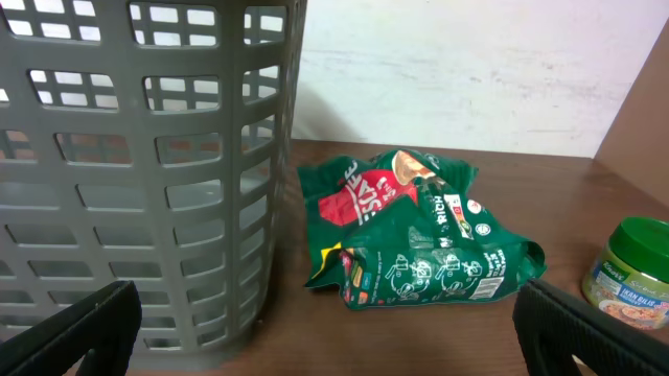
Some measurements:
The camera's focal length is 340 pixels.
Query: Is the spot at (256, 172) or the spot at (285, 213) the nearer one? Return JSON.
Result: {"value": "spot at (256, 172)"}
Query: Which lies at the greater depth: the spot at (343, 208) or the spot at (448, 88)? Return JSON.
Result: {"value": "spot at (448, 88)"}
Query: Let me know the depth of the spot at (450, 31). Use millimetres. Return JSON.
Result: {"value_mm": 542}
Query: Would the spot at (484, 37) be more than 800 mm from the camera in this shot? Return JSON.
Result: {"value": false}
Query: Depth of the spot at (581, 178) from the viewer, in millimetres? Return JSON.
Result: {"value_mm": 579}
